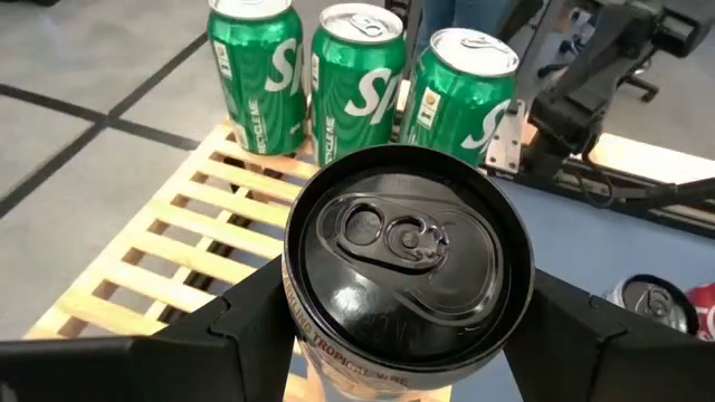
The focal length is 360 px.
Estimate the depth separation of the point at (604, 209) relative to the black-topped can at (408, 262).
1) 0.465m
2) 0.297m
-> 1
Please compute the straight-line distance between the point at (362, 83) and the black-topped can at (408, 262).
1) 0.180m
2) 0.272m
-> 1
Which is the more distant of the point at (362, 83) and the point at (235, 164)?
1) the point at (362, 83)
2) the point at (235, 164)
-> 2
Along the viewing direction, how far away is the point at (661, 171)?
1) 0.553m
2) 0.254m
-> 1
